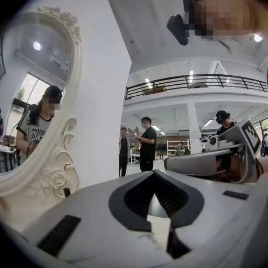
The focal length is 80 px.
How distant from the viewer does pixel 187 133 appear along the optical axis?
3.601 m

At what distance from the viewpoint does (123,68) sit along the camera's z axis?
613mm

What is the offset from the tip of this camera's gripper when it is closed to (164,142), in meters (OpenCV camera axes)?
(1.663, 0.409, 4.038)

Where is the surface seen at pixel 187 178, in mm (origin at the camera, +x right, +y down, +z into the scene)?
(55, 49, 65)

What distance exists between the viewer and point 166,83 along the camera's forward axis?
2.425 meters

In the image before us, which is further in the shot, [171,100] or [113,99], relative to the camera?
[171,100]

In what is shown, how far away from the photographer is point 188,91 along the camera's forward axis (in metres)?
1.982

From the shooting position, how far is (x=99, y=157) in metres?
0.430

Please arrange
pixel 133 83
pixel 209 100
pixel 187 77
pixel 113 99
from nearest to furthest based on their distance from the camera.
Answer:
pixel 113 99
pixel 209 100
pixel 187 77
pixel 133 83

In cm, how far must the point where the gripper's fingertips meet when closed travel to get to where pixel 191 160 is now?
5.4

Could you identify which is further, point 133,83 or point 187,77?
point 133,83

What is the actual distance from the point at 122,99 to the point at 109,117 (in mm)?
213

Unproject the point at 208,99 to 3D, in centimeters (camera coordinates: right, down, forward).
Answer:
(228.7, -112.6, 167.1)

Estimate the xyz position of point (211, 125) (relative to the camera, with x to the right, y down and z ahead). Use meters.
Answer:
(3.866, -0.417, 2.825)

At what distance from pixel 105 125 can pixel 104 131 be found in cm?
3.3

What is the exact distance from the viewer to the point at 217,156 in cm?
7.1

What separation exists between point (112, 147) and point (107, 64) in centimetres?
57.2

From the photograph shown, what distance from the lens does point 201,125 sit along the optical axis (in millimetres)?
3099

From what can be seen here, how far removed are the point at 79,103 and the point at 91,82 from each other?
14.2 cm

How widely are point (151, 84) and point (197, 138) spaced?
8.114ft

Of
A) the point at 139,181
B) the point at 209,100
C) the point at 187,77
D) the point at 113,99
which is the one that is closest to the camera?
the point at 139,181

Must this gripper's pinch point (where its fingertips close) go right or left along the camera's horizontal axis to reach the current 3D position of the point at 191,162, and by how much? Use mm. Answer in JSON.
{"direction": "right", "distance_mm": 51}

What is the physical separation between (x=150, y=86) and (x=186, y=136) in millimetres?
3117

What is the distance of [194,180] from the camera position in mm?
59

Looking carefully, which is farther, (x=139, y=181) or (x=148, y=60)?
(x=148, y=60)

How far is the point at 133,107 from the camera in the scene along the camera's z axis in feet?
9.979

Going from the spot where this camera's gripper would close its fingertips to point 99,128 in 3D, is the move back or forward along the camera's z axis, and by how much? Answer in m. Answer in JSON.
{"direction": "forward", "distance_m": 0.334}
